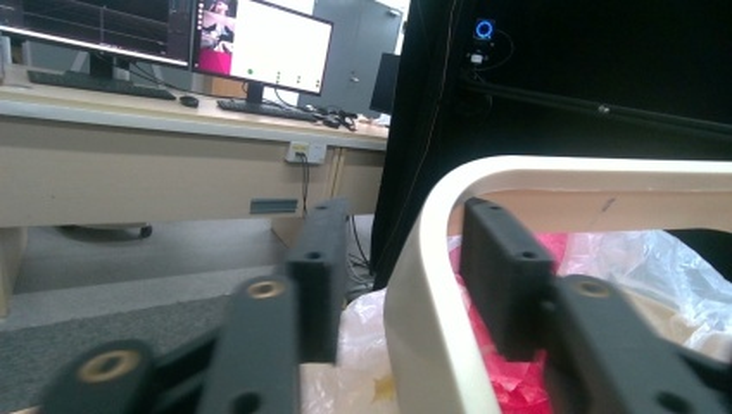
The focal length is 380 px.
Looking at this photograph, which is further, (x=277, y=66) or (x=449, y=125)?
(x=277, y=66)

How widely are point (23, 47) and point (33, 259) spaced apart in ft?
2.922

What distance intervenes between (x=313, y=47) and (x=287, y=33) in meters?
0.133

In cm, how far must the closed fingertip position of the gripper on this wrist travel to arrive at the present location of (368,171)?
166.3

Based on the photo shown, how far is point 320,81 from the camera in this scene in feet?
5.950

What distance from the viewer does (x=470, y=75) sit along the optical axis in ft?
4.618

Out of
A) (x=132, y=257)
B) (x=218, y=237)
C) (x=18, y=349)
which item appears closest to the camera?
(x=18, y=349)

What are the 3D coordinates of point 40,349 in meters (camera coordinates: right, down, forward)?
(-0.972, 0.424, 1.110)

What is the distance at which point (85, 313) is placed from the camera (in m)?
1.280

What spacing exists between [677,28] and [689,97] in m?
0.188

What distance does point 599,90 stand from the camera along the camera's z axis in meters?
1.083

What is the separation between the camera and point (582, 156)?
1118mm

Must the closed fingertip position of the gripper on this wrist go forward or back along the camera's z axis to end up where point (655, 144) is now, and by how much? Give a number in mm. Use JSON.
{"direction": "forward", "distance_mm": 841}

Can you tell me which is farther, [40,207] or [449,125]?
[449,125]

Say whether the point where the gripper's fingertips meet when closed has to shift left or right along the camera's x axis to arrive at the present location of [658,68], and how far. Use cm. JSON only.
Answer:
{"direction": "right", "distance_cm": 74.8}

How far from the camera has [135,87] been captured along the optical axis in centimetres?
142.7

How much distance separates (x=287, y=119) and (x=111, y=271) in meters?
0.949

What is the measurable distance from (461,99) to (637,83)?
1.918ft

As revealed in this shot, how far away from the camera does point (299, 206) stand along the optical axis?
164.2cm

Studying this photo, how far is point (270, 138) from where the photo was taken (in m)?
1.439

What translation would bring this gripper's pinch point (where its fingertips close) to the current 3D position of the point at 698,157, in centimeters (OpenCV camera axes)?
(77.7, -12.5, 77.0)

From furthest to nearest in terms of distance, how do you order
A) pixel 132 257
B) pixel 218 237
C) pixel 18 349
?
1. pixel 218 237
2. pixel 132 257
3. pixel 18 349

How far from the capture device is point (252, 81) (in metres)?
1.675

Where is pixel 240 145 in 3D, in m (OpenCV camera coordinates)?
(-0.471, -0.230, 1.400)

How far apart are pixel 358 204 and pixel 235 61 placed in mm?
831

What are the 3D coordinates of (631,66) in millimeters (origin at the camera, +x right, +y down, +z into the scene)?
(725, -387, 1020)
